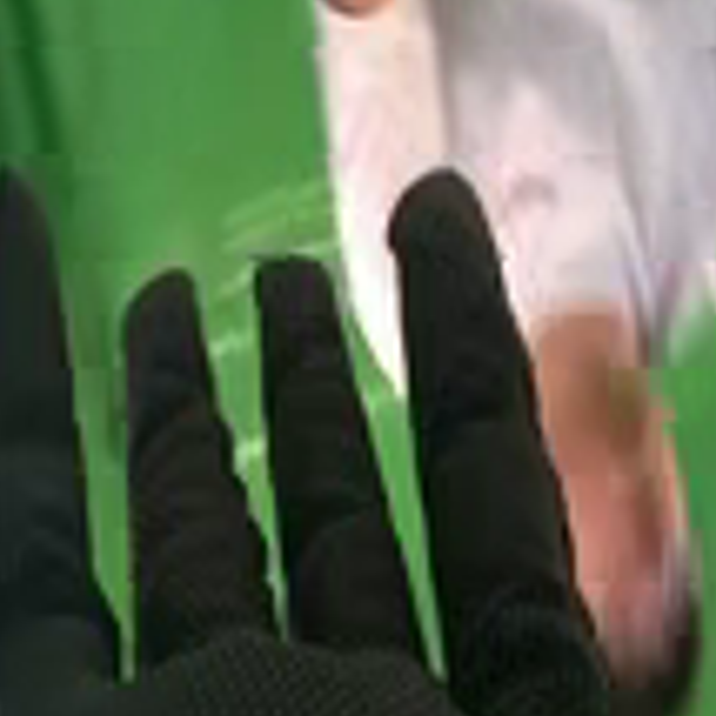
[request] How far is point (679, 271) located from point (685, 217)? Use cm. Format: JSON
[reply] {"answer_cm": 3.0}
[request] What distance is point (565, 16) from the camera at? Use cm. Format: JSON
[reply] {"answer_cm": 70.4}
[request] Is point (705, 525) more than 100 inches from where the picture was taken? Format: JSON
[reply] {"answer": false}
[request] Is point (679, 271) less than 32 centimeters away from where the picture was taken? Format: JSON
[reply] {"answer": false}
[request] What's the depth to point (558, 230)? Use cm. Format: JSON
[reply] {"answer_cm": 72.8}
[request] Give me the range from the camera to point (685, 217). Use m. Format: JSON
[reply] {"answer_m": 0.745}
